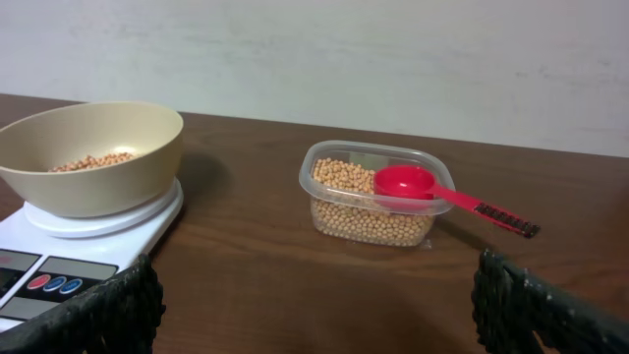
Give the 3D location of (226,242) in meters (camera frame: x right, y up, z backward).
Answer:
(-0.091, -0.072, -0.341)

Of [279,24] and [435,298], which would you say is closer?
[435,298]

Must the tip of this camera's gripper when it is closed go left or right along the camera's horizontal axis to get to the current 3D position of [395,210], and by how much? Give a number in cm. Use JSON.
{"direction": "right", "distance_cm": 7.9}

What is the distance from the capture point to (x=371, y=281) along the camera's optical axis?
0.304m

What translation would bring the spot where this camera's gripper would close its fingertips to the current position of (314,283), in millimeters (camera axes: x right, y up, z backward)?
(4, -67, -204)

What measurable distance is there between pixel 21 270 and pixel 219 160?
263 millimetres

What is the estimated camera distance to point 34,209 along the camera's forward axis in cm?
30.4

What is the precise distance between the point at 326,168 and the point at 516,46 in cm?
41.2

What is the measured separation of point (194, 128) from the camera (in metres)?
0.585

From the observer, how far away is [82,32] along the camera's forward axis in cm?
57.7

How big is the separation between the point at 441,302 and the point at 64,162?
0.425 metres

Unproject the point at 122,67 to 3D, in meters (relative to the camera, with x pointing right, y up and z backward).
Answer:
(-0.358, 0.205, -0.600)

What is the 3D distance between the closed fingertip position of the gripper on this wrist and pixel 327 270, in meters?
0.227

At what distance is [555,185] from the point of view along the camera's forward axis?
470 millimetres

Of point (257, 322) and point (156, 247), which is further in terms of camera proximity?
point (156, 247)

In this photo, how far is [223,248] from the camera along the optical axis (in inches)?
13.08

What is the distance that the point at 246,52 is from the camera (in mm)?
566

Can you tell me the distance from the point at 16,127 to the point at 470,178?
22.10 inches

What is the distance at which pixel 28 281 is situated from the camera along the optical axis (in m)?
0.262

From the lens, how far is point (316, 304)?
0.280 meters

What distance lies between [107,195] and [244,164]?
8.77 inches

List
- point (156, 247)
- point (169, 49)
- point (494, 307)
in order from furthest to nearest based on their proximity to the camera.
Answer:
point (169, 49) → point (156, 247) → point (494, 307)

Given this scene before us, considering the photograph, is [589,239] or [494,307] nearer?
[494,307]

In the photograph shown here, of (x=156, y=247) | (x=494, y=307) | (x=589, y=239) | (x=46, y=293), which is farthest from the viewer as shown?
(x=589, y=239)

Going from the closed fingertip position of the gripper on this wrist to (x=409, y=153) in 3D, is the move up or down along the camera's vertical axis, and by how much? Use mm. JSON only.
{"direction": "up", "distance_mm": 61}

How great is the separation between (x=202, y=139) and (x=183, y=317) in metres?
0.345

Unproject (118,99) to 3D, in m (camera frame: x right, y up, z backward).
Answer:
(-0.387, 0.151, -0.635)
